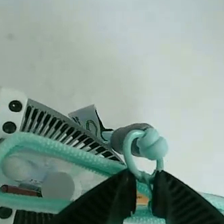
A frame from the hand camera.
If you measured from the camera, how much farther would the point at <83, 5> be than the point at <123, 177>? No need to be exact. 235 mm
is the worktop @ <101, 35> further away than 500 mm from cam No
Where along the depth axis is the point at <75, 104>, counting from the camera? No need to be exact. 334 mm
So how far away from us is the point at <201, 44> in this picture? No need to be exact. 394 mm
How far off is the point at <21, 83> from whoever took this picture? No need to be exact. 324 mm
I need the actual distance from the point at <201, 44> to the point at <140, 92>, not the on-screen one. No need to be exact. 114 mm
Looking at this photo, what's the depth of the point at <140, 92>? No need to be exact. 358 mm
